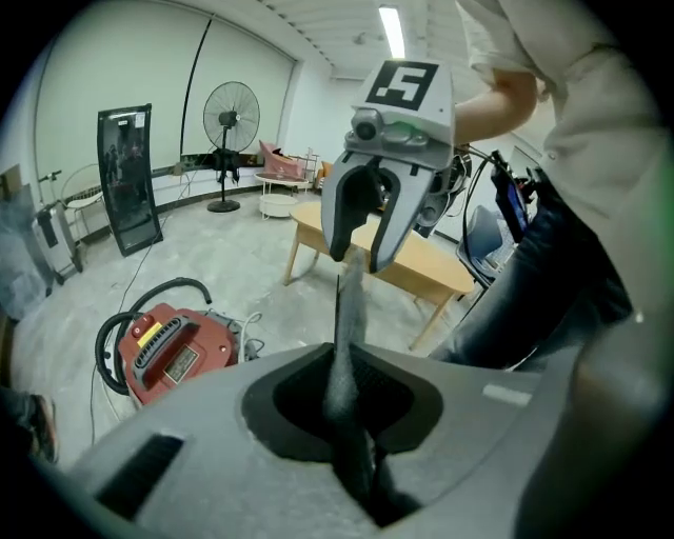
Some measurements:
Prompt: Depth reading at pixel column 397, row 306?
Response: Approximately 106.9cm.

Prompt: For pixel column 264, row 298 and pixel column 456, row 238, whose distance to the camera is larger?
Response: Pixel column 456, row 238.

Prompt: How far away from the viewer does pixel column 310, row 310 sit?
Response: Approximately 86.3cm.

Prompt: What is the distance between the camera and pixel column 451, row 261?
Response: Approximately 78.9cm.

